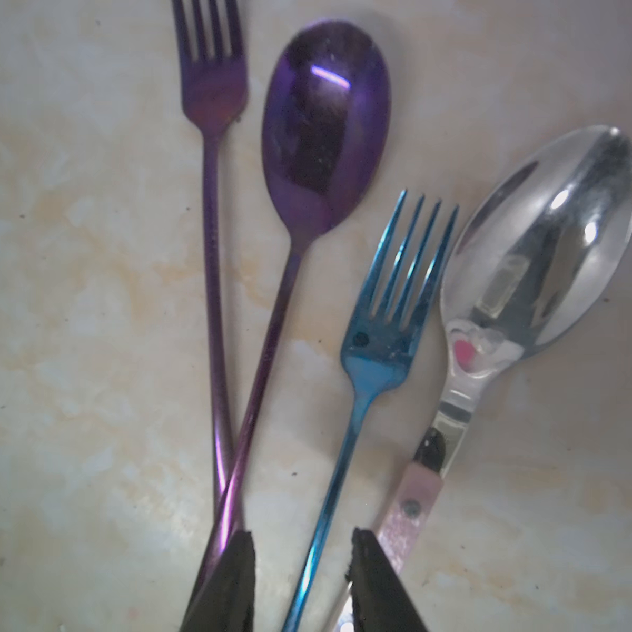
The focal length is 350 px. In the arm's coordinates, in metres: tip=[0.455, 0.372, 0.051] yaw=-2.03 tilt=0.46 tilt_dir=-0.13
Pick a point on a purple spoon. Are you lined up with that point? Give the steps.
Purple spoon: at (329, 88)
Spot straight below the gripper: (335, 484)
Offset right in the image ≈ -0.003 m
Offset up in the image ≈ 0.116 m
Image right, in the arm's axes = (cos(yaw), sin(yaw)) = (cos(-2.03), sin(-2.03)) = (-0.443, -0.896)
Image up, in the arm's axes = (-sin(yaw), cos(yaw)) = (0.896, -0.443)
Move = offset right × image right + offset up × image up = -0.003 × (-0.443, -0.896) + 0.116 × (0.896, -0.443) = (0.105, -0.049) m
New position = tip + move = (0.455, 0.372) + (0.105, -0.049) = (0.560, 0.323) m
Distance to move = √(0.105² + (-0.049)²) = 0.116 m
Lined up (within 0.02 m)? 0.116 ≥ 0.02, so no
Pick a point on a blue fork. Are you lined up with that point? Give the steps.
Blue fork: at (382, 336)
Spot straight below the gripper: (335, 484)
Offset right in the image ≈ 0.014 m
Offset up in the image ≈ 0.046 m
Image right, in the arm's axes = (cos(yaw), sin(yaw)) = (cos(-2.03), sin(-2.03)) = (-0.443, -0.896)
Image up, in the arm's axes = (-sin(yaw), cos(yaw)) = (0.896, -0.443)
Move = offset right × image right + offset up × image up = 0.014 × (-0.443, -0.896) + 0.046 × (0.896, -0.443) = (0.035, -0.033) m
New position = tip + move = (0.455, 0.372) + (0.035, -0.033) = (0.490, 0.339) m
Distance to move = √(0.035² + (-0.033)²) = 0.048 m
Lined up (within 0.02 m)? 0.048 ≥ 0.02, so no
